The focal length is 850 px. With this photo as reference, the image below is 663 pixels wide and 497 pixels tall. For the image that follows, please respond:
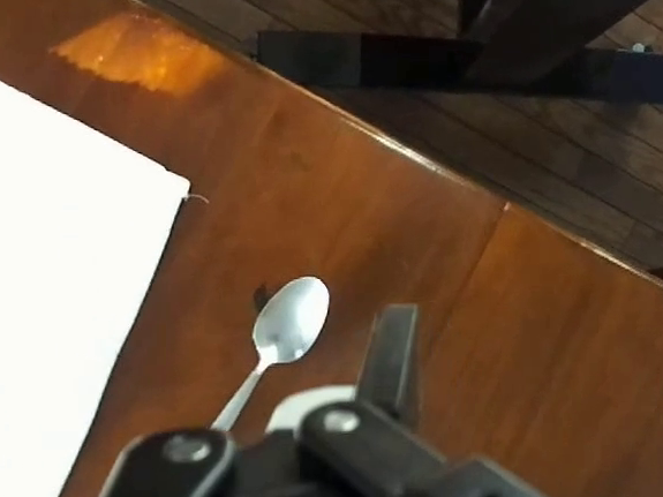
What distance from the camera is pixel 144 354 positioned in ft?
1.664

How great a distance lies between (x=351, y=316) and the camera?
504 millimetres

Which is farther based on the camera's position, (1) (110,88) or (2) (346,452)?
(1) (110,88)

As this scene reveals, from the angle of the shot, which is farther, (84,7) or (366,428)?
(84,7)

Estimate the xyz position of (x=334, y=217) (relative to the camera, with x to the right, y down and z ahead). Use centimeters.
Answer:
(0.3, -1.8, 50.3)

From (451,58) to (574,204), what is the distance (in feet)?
1.056

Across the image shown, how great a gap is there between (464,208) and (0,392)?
277mm

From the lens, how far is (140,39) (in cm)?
50.3

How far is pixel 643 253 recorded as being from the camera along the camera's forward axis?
4.478ft

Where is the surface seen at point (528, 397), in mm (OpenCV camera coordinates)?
(120, 91, 504)

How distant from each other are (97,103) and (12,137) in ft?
0.155

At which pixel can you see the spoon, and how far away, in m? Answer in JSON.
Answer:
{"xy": [285, 329], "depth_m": 0.489}

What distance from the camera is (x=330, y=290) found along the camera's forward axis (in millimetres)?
504

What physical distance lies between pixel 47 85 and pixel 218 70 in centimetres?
9.2

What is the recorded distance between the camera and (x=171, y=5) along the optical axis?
53.86 inches

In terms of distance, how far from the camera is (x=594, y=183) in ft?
4.474

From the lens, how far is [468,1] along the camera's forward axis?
1250 mm
